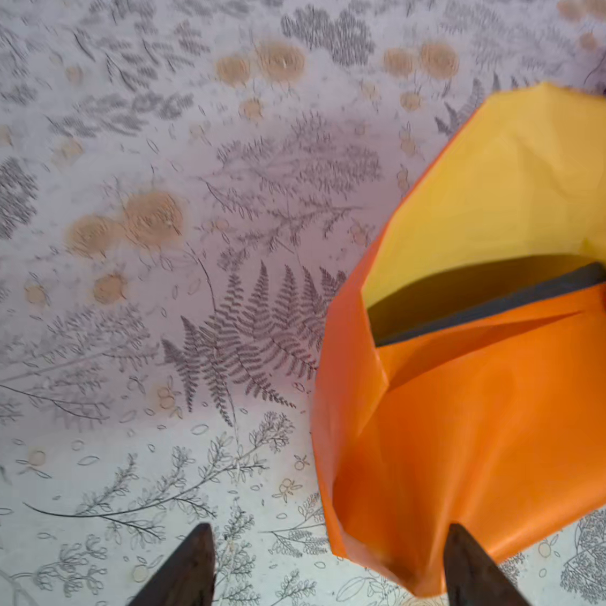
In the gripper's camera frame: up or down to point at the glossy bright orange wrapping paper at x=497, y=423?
up

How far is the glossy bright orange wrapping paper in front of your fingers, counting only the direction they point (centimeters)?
3.0

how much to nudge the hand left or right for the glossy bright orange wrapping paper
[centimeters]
right by 5.3

